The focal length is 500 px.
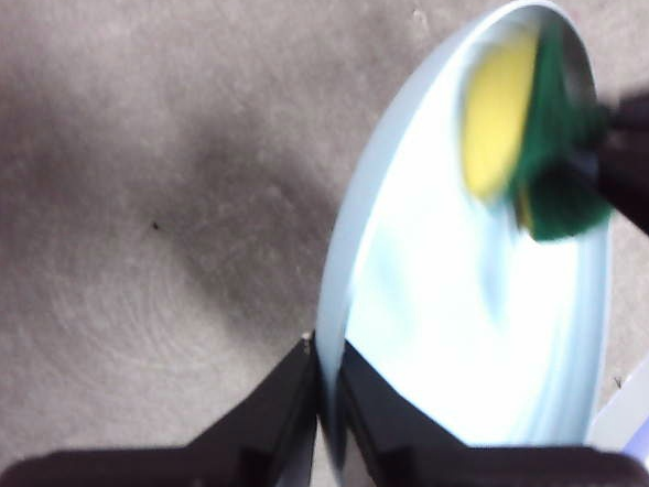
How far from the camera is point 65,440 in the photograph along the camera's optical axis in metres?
0.219

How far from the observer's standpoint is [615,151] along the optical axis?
173mm

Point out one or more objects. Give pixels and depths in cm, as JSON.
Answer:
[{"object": "plate", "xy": [466, 338], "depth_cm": 17.9}]

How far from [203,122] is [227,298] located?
9.3 cm

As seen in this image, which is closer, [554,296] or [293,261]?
[554,296]

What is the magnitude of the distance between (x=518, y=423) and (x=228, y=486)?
0.186 meters

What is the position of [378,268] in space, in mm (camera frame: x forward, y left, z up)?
(143, -15, -7)

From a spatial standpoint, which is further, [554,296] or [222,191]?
[222,191]

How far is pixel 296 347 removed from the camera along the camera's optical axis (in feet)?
0.404

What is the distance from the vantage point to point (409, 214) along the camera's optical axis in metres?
0.150

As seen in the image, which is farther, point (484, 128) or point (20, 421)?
point (20, 421)

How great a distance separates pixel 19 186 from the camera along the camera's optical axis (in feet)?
0.756

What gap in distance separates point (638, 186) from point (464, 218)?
2.11 inches

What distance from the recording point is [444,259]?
0.164 meters

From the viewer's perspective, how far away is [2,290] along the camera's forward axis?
0.720ft

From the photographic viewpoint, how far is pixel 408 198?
5.83 inches

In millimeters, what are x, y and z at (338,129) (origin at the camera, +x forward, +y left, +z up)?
(296, -8, 67)

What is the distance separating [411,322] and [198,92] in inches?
6.97
